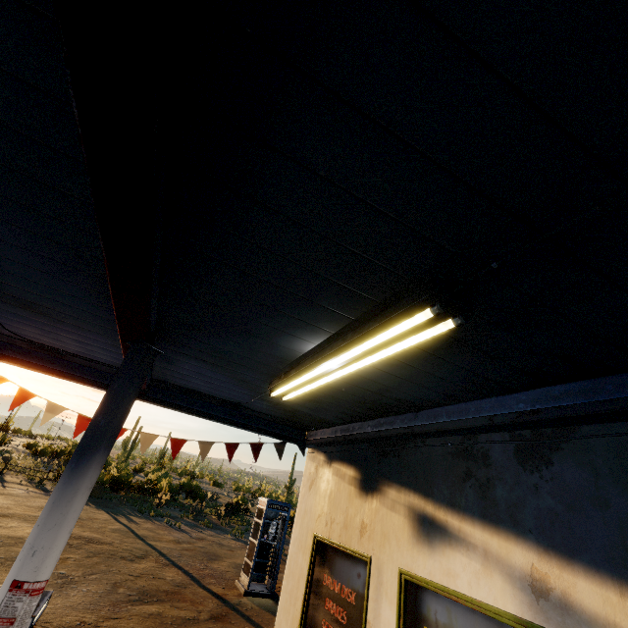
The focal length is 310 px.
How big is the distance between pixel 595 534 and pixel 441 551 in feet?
5.11

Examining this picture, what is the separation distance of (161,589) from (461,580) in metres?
9.93

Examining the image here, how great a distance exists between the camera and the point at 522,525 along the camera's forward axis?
9.17 ft

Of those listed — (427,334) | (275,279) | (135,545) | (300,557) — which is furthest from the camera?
(135,545)

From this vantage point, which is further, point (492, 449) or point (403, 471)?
point (403, 471)

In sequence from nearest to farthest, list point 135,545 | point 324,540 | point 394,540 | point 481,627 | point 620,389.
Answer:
point 620,389 < point 481,627 < point 394,540 < point 324,540 < point 135,545

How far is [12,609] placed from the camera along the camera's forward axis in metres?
2.28

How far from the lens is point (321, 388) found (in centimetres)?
417

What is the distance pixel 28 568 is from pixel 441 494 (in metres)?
3.86

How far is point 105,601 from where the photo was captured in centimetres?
757

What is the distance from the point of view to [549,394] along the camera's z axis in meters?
2.81

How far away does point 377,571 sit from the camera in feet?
13.3

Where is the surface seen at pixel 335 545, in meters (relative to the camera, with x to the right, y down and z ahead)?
(0.34, 3.69, 5.01)

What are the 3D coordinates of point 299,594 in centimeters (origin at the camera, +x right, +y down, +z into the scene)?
(-24, 476, 534)

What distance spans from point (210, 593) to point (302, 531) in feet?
21.1

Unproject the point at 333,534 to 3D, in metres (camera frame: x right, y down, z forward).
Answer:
(0.31, 3.61, 5.15)

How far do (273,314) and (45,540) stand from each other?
8.29ft

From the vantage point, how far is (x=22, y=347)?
5.42 meters

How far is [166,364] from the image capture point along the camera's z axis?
183 inches

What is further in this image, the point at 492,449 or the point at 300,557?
the point at 300,557

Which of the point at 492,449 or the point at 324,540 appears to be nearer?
the point at 492,449

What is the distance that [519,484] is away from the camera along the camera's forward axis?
294cm

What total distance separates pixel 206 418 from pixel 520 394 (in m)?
5.45
